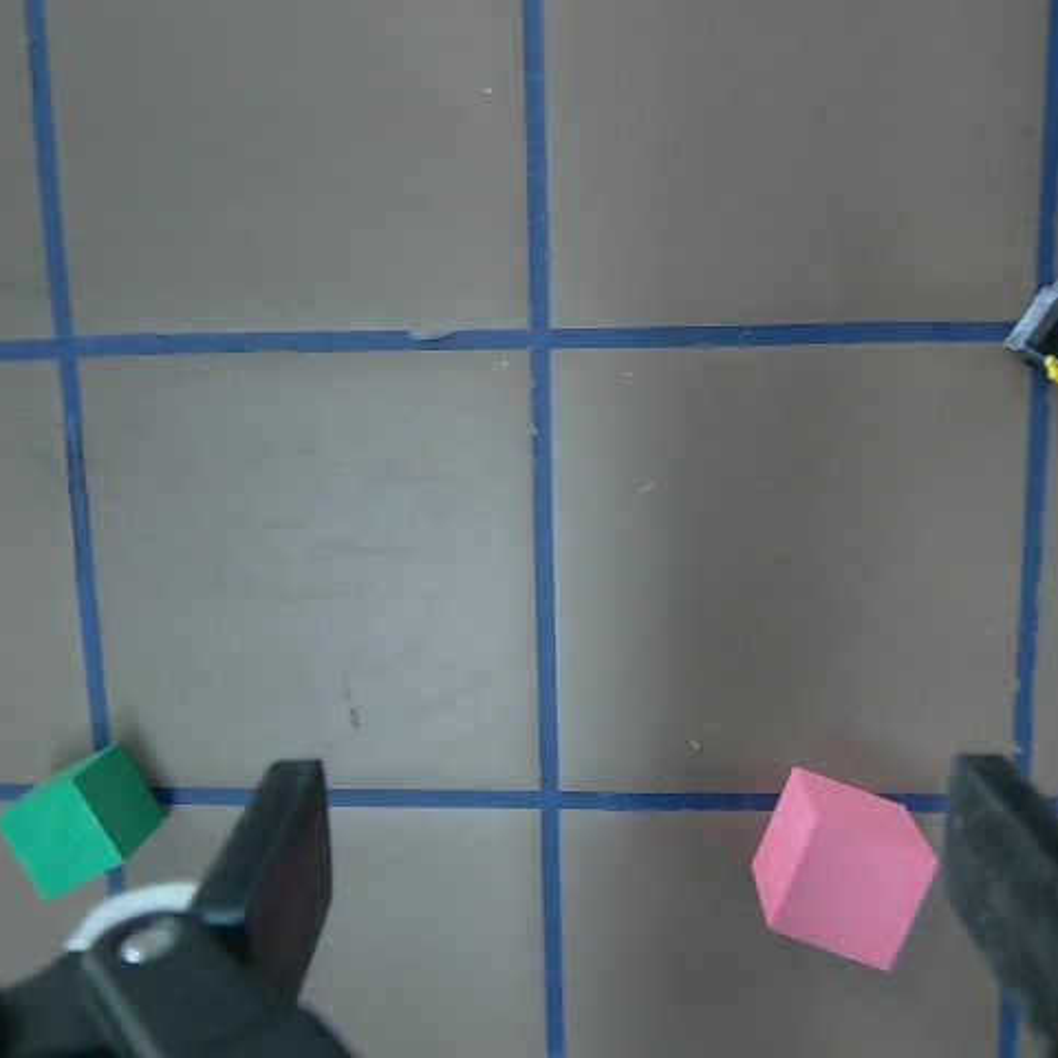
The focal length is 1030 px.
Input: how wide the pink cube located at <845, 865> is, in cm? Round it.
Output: 8 centimetres.
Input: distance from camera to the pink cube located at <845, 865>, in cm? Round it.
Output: 47 centimetres.
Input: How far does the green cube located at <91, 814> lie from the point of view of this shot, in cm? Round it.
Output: 51 centimetres.
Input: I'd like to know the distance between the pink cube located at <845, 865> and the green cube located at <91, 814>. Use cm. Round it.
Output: 36 centimetres.
